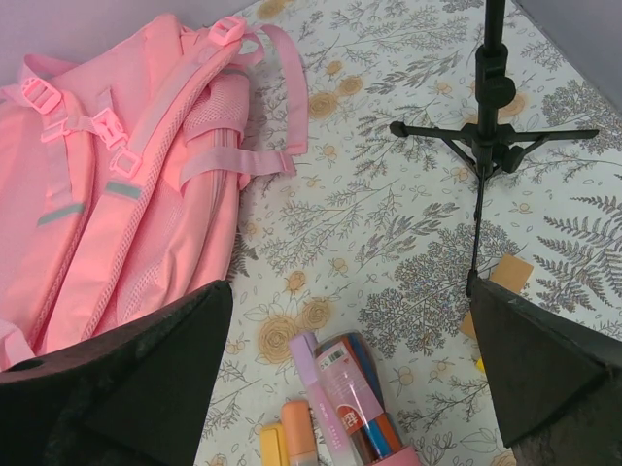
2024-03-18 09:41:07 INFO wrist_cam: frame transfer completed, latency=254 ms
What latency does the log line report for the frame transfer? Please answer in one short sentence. The reported latency is 254 ms.
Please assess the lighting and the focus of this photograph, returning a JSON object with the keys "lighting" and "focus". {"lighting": "even and soft, without harsh shadows", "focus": "generally clear, with the printed surface pattern readily discernible"}
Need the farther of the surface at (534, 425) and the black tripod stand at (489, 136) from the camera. the black tripod stand at (489, 136)
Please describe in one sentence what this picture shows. A pink backpack, a black tripod stand and several small colourful items lie on a pale surface with a botanical print, with two dark gripper jaws visible at the lower edges.
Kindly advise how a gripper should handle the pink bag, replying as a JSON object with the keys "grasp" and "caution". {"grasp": "Close the jaws firmly on a shoulder strap or a fold of the fabric.", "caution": "The bag is soft and its loose straps may snag, so it should be lifted slowly."}
